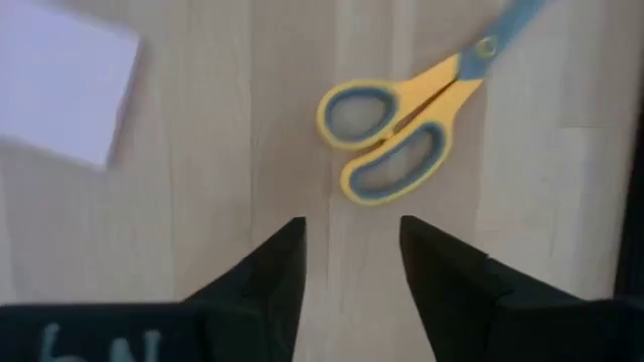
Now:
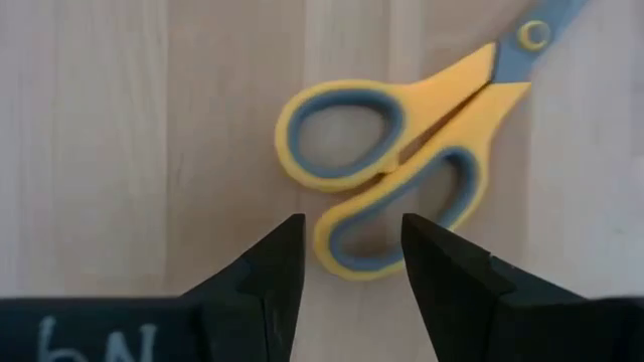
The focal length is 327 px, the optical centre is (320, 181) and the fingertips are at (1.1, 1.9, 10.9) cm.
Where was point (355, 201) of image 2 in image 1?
[365, 157]
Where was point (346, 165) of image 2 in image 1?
[360, 134]
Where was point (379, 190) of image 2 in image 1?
[381, 150]
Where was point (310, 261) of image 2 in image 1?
[338, 195]
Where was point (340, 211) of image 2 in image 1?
[356, 163]
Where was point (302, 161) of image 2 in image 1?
[333, 131]
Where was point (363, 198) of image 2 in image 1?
[371, 155]
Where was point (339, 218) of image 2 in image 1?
[355, 168]
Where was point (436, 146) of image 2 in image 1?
[418, 122]
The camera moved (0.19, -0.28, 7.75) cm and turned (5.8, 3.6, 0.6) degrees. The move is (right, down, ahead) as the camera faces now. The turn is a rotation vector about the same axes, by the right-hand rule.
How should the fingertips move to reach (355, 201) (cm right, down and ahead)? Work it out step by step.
In image 1: (365, 157)
Lens distortion: small
Without the rotation = (365, 157) rotated by (-5.8, -3.6, -0.6) degrees = (344, 190)
Shift in x = 344 - 355 = -11 px
Pixels from centre = 344 - 320 = 24 px
Depth = (focal length · move right - pixels from centre · move ahead) / shift = (327 · 0.19 - 24 · 7.75) / (-11) = (62.13 - 186) / (-11) = -123.87 / (-11) = 11.3 cm
Right of the camera = (x - centre x) · depth / focal length = (355 - 320) · 11.3 / 327 = 1.2 cm
Down from the camera = (y - centre y) · depth / focal length = (201 - 181) · 11.3 / 327 = 0.7 cm
From the fingertips = (right, down, depth) - fingertips = (1.2, 0.7, 11.3) - (1.1, 1.9, 10.9) = (0.1, -1.2, 0.4) cm
Is that point where the fingertips would close? maybe
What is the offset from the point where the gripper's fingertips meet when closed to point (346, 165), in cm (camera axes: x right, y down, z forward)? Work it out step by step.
In image 1: (360, 134)
Lens distortion: small
Without the rotation = (360, 134) rotated by (-5.8, -3.6, -0.6) degrees = (339, 167)
Shift in x = 339 - 346 = -7 px, too small to triangulate
Estimated depth ≈ 12.2 cm
Right of the camera = (x - centre x) · depth / focal length = (346 - 320) · 12.2 / 327 = 1.0 cm
Down from the camera = (y - centre y) · depth / focal length = (165 - 181) · 12.2 / 327 = -0.6 cm
From the fingertips = (right, down, depth) - fingertips = (1.0, -0.6, 12.2) - (1.1, 1.9, 10.9) = (-0.1, -2.5, 1.3) cm
Is that point where the fingertips would close? no
